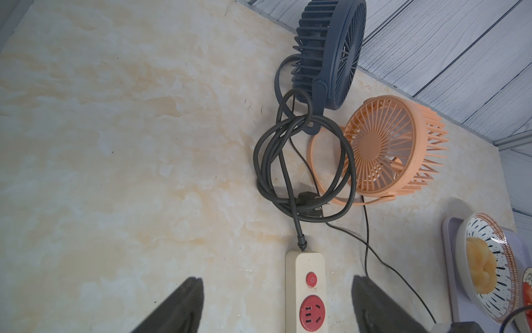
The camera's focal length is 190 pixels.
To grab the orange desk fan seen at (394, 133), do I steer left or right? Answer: I'd say right.
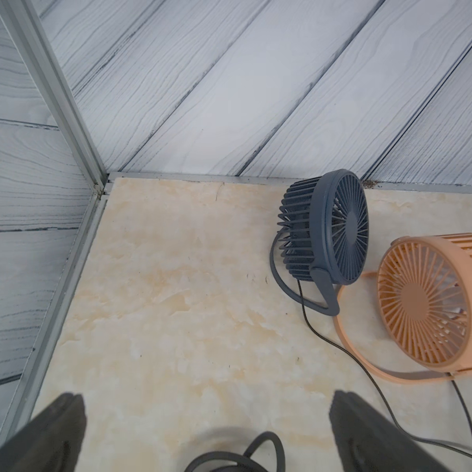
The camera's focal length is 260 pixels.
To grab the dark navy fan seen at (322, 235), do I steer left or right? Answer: I'd say right.
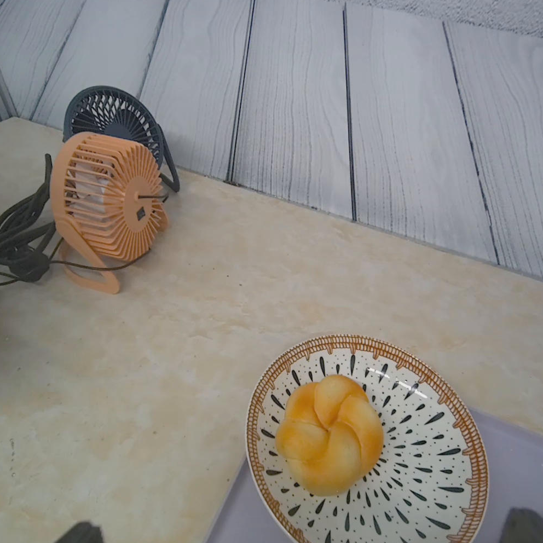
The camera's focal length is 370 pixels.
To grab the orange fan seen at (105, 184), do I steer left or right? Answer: I'd say left.
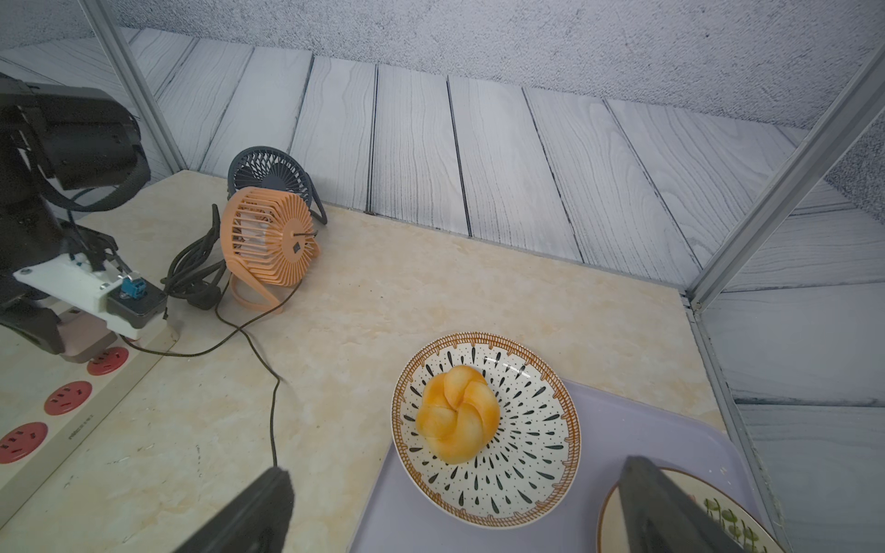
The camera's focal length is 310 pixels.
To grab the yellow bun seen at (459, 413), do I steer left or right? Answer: I'd say right.
